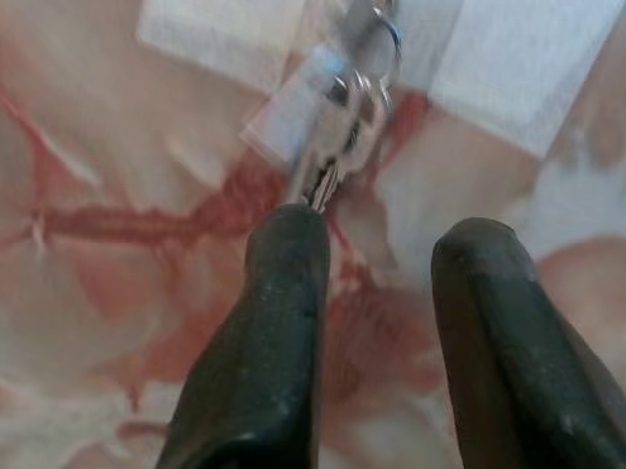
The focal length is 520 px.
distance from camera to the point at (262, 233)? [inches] 4.2in
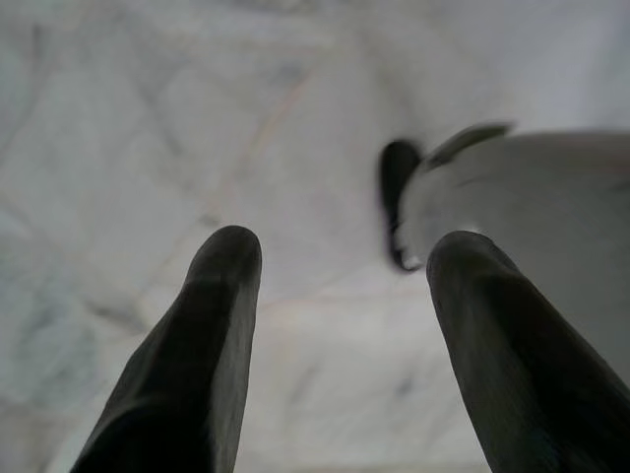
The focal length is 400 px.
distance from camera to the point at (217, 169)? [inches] 24.2in
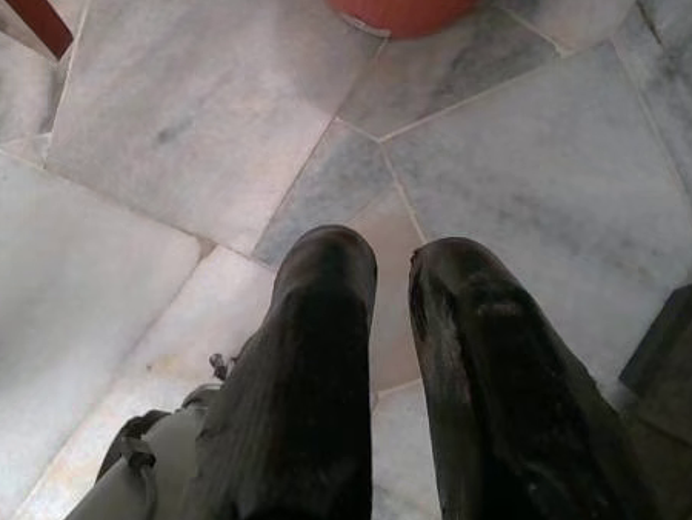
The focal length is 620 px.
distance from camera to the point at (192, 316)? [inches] 24.8in
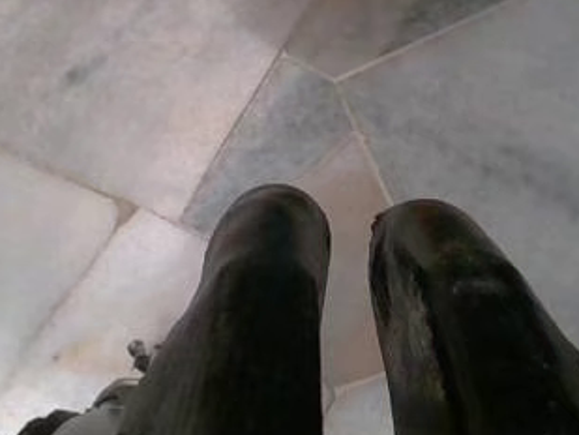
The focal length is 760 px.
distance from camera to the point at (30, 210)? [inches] 24.7in
